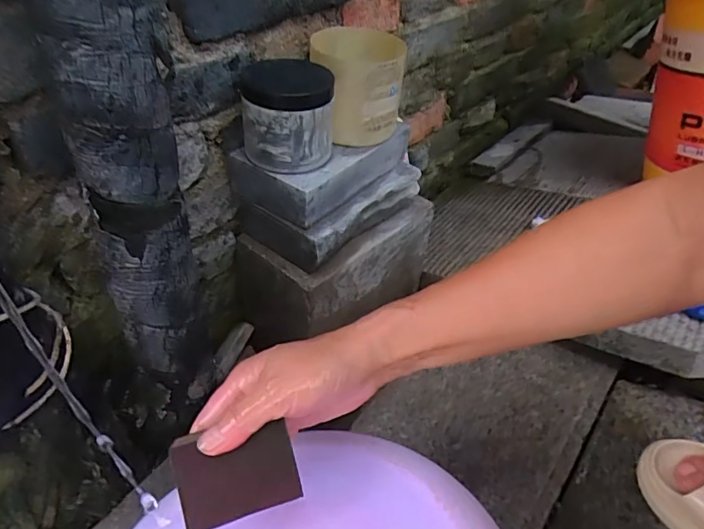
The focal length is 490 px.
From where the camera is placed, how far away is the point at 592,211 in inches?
12.23

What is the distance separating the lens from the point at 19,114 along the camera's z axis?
0.36 metres

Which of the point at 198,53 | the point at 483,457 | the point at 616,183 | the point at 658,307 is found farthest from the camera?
the point at 616,183

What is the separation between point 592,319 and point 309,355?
0.591ft

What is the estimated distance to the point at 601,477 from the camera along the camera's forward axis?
52.3 cm

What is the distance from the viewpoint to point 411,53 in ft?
2.30

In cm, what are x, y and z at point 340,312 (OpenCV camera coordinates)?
(-1.4, 5.7, 59.0)

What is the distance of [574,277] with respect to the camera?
1.002 ft

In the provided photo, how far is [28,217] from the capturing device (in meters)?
0.40

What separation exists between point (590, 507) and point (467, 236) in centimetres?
41.5

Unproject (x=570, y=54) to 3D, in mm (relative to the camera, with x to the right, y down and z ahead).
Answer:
(525, -503, 1185)

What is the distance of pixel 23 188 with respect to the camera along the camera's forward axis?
39.5 cm

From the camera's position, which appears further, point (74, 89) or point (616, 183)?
point (616, 183)

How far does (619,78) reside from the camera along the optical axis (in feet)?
4.05

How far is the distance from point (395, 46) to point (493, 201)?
1.330 feet

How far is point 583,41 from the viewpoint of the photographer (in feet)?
4.01

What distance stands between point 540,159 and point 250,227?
66.0 centimetres

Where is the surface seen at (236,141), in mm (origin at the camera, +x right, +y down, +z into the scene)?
(-122, -131, 522)

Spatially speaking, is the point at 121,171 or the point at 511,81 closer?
the point at 121,171

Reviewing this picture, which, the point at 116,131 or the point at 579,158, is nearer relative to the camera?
the point at 116,131

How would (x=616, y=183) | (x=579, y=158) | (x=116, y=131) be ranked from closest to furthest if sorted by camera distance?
(x=116, y=131), (x=616, y=183), (x=579, y=158)

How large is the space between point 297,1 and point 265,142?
160 mm

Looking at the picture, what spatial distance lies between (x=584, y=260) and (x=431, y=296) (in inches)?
3.77
